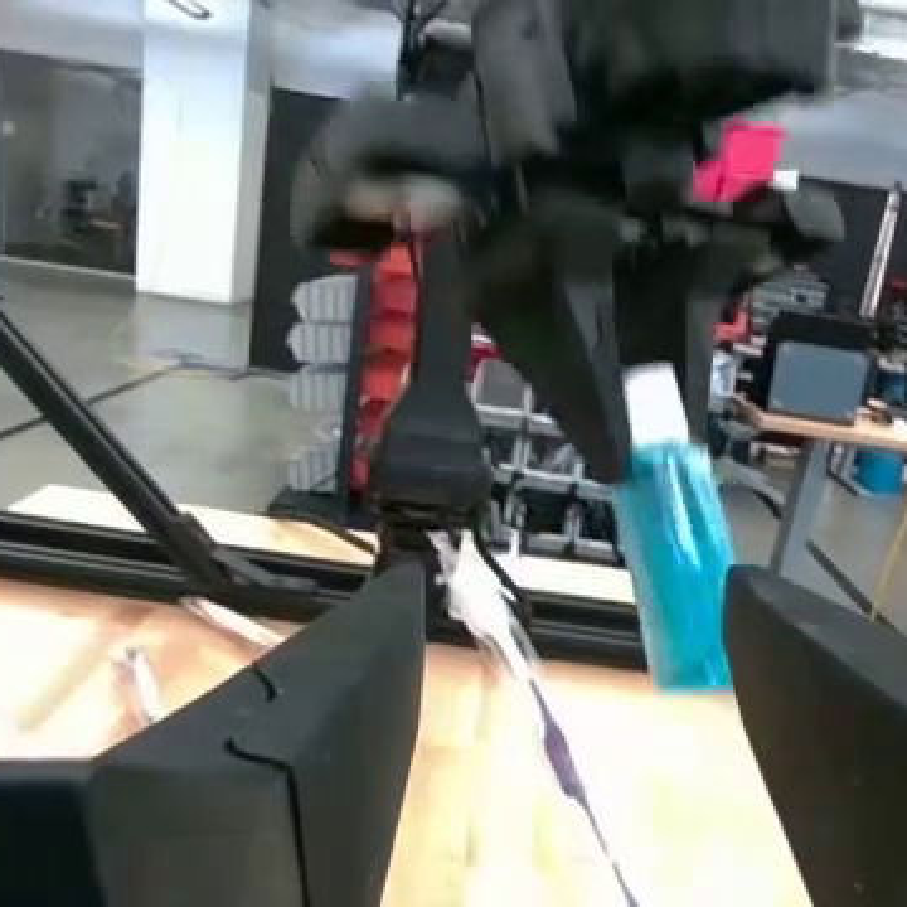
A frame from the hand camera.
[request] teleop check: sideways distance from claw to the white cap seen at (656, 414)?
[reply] Right by 0.04 m
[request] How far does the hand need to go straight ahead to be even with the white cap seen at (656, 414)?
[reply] Around 0.14 m
